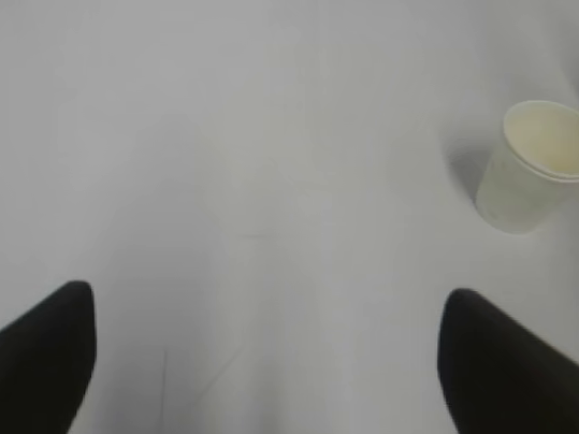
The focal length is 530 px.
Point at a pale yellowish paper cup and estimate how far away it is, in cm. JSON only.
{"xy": [550, 149], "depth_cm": 40.4}
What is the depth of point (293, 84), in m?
0.515
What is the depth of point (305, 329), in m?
0.353
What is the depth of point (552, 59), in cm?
54.8
